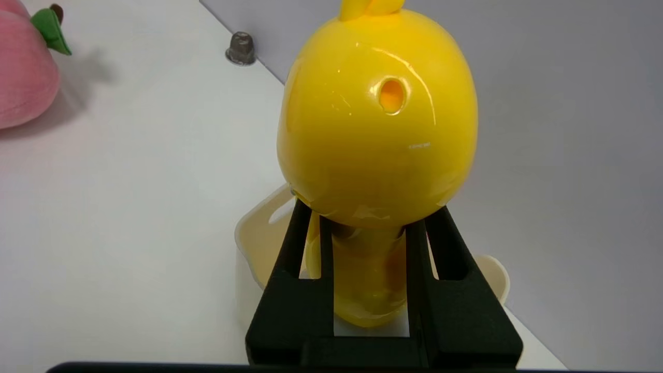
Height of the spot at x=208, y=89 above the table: 0 mm.
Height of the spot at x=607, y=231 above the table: 126 mm.
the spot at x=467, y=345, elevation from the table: 203 mm.
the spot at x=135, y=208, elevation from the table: 0 mm.
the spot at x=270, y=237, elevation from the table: 109 mm.
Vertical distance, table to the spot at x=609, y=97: 191 mm.
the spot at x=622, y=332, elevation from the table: 70 mm.
